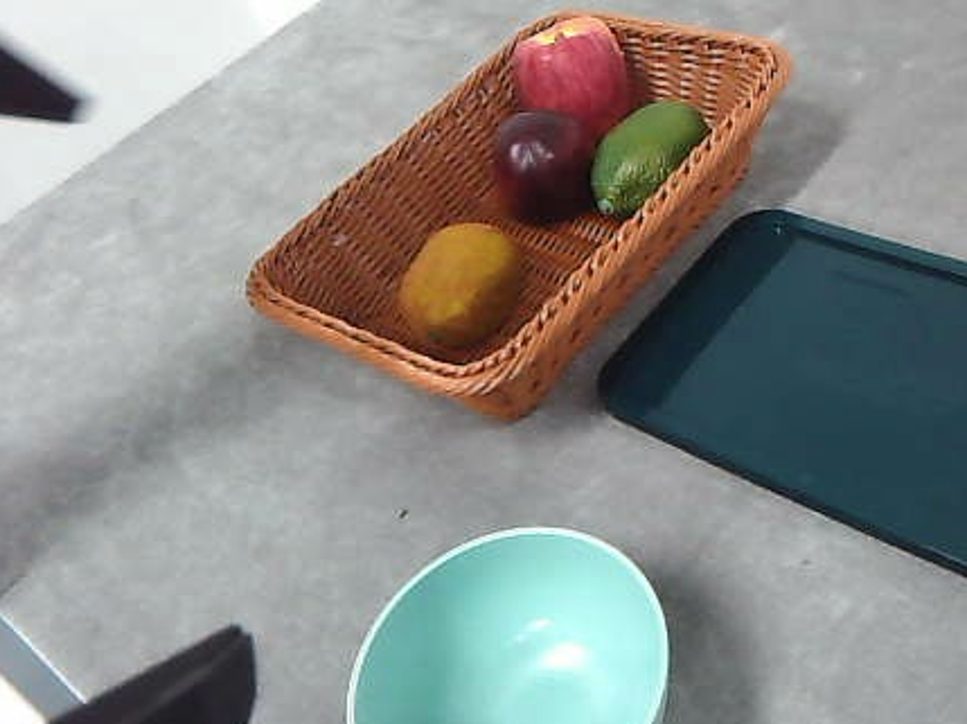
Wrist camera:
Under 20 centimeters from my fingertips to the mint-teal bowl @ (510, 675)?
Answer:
no
